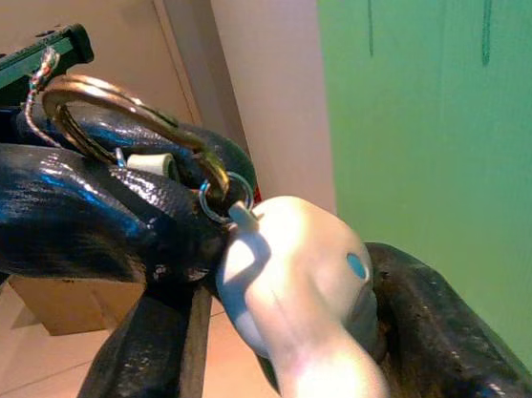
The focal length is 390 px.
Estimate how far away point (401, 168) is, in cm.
29.9
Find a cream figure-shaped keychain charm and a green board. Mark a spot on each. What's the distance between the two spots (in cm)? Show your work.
Cream figure-shaped keychain charm: pixel (294, 281), depth ~ 6.4 cm
Green board: pixel (442, 88), depth ~ 22.6 cm
Difference in the image plane ~ 14.1 cm
Depth difference = 22.6 - 6.4 = 16.2 cm
Straight-line distance = sqrt(difference in the image plane**2 + depth difference**2) = sqrt(14.1**2 + 16.2**2) = 21.5 cm
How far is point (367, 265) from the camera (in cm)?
7.1
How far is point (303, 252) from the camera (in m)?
0.07
